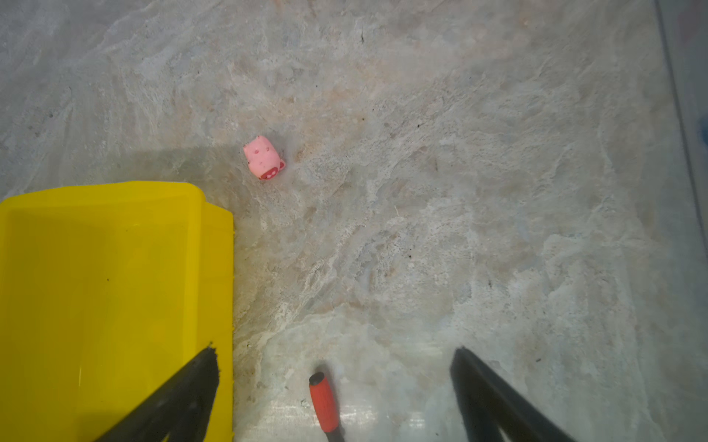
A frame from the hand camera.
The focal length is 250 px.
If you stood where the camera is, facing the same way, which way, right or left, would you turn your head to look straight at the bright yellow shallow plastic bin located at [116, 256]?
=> left
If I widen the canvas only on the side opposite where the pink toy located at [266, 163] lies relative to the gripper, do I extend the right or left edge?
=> right
